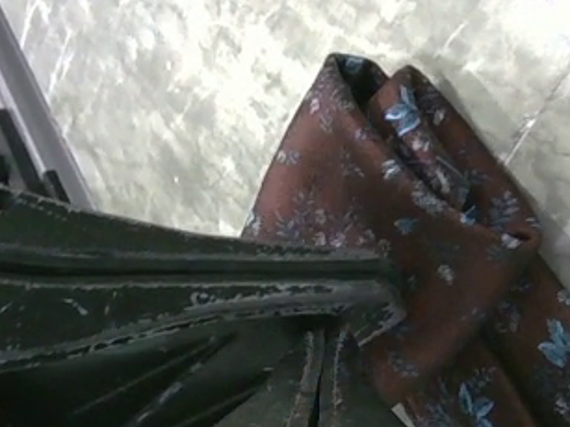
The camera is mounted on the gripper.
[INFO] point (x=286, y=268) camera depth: 14 cm.
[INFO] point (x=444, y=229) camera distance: 15 cm.
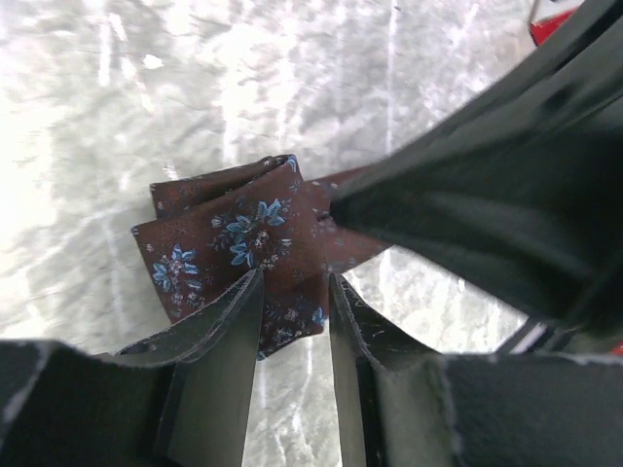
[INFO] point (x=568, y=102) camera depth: 7 cm.
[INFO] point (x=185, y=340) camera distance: 8 cm.
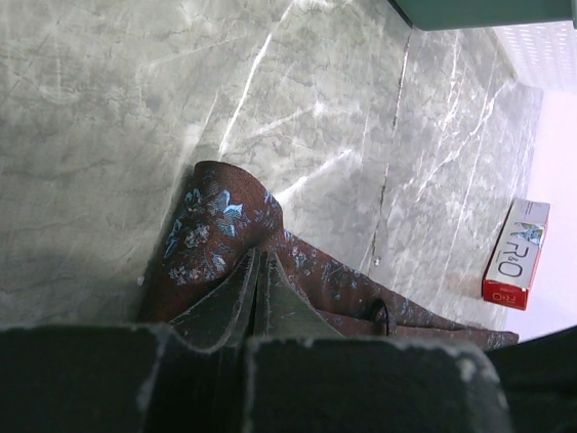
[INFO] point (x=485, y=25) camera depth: 22 cm.
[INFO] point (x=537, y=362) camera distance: 13 cm.
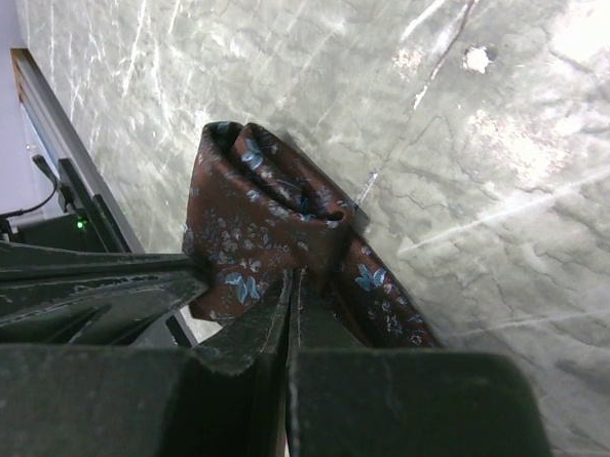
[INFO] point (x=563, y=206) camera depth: 9 cm.
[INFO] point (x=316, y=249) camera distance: 14 cm.
